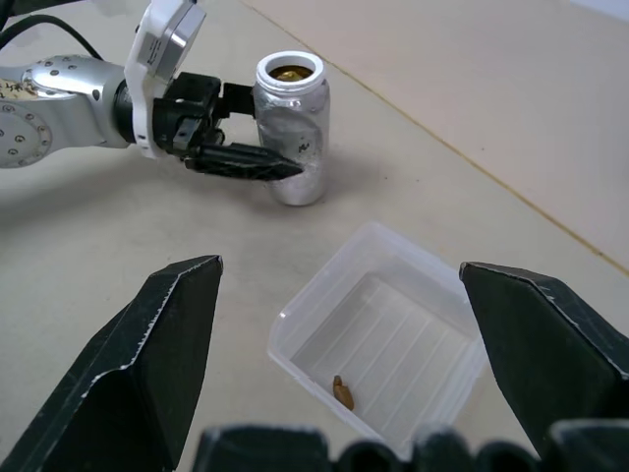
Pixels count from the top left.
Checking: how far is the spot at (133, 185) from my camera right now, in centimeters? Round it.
35
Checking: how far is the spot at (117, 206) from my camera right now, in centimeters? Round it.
34
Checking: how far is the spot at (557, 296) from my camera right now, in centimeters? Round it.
7
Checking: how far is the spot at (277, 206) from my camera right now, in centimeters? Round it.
33
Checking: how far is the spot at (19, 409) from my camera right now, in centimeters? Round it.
24
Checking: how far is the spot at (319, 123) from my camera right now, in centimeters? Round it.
28
